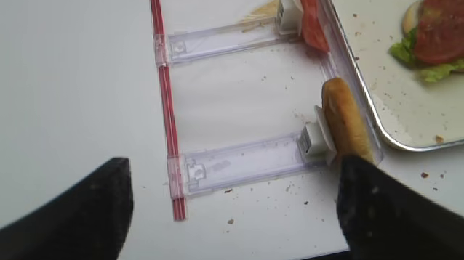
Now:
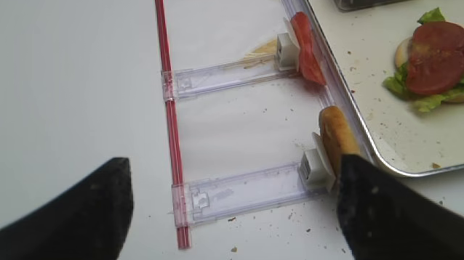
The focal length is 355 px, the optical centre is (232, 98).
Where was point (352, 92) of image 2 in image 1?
[356, 59]
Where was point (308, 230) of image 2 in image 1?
[306, 203]
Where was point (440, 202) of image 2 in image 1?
[441, 177]
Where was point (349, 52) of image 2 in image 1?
[355, 15]
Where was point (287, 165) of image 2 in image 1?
[286, 137]
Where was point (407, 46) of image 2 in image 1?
[417, 9]
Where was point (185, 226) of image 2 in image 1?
[181, 197]
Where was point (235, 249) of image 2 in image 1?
[232, 221]
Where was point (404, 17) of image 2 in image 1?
out of view
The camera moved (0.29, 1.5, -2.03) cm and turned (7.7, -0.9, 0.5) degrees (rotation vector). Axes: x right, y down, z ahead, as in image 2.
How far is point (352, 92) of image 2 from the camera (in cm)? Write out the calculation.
Same point in image 1: (356, 59)
Lens distortion: small
With the camera's turn undone = (356, 59) rotated by (-7.7, 0.9, -0.5) degrees = (361, 106)
Parallax in y = 106 − 92 = 14 px
Pixels from centre = 106 − 98 = 8 px
Depth = (focal length × move down − pixels from centre × move ahead) ÷ parallax = (355 × 1.5 − 8 × (-2.03)) ÷ 14 = (532.5 − (-16.24)) ÷ 14 = 548.74 ÷ 14 = 39.2 cm
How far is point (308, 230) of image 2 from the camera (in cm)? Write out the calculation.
Same point in image 1: (306, 203)
Lens distortion: small
With the camera's turn undone = (306, 203) rotated by (-7.7, 0.9, -0.5) degrees = (317, 257)
Parallax in y = 257 − 230 = 27 px
Pixels from centre = 257 − 98 = 159 px
Depth = (focal length × move down − pixels from centre × move ahead) ÷ parallax = (355 × 1.5 − 159 × (-2.03)) ÷ 27 = (532.5 − (-322.77)) ÷ 27 = 855.27 ÷ 27 = 31.7 cm
